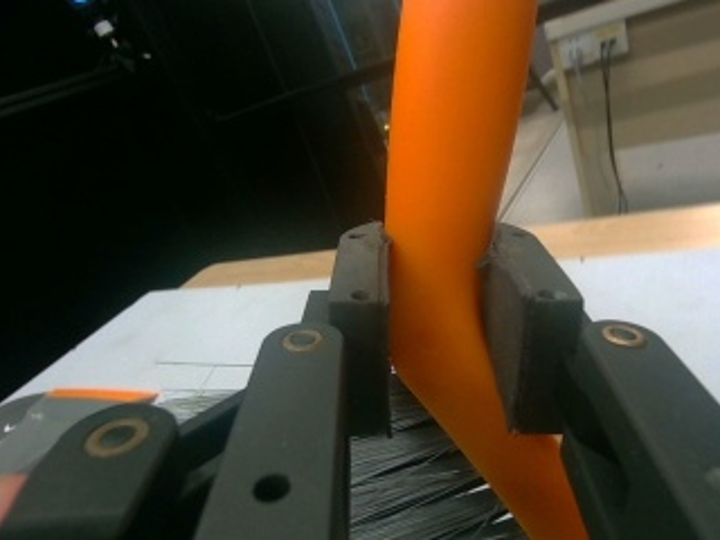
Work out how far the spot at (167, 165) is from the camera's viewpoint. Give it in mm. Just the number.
1527
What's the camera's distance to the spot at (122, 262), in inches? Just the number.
55
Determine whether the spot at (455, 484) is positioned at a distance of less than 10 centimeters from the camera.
no
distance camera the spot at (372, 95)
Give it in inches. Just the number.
63
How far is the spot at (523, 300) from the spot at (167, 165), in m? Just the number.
1.61
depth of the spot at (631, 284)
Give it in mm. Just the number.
318
